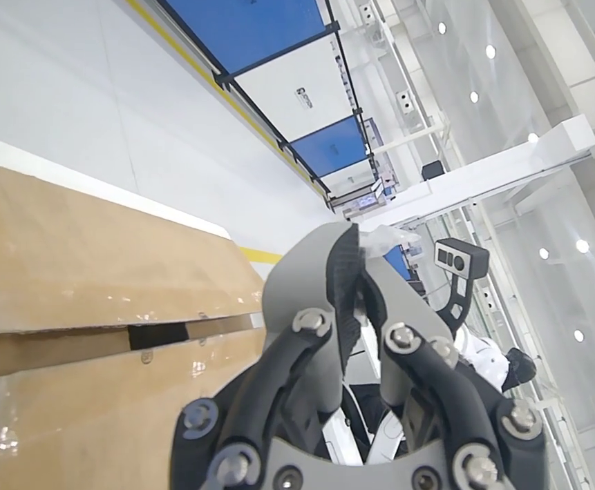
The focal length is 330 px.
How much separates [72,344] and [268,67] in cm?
314.1

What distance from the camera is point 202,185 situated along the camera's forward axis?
6.904ft

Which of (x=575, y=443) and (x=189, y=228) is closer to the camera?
(x=189, y=228)

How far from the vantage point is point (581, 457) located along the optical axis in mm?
5313

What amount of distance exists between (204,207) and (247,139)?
1.306 m

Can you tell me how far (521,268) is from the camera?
6439 millimetres

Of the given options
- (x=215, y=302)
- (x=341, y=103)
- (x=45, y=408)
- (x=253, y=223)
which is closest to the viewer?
(x=45, y=408)

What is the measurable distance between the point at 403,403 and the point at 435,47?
28.055ft

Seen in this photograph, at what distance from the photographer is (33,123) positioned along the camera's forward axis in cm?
117.4

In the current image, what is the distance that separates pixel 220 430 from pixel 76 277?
17.6cm

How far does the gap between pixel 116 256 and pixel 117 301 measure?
0.042 meters

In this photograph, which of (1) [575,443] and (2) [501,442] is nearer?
(2) [501,442]

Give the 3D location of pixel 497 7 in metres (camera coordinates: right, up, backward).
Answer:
(3.239, 3.983, -4.860)

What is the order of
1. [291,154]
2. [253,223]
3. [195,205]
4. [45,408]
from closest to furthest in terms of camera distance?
[45,408] → [195,205] → [253,223] → [291,154]

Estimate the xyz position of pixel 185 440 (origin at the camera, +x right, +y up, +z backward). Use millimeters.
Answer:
(-23, -41, -72)

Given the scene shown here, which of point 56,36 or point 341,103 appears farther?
point 341,103

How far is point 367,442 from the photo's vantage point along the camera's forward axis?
75.15 inches

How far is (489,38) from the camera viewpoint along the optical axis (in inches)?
205.74

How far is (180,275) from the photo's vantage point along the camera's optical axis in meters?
0.305

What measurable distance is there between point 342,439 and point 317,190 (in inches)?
159.58

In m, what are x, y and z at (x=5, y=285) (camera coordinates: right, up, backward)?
(-0.134, -0.019, -0.171)

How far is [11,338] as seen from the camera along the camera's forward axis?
186 mm

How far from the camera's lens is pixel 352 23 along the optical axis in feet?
20.566
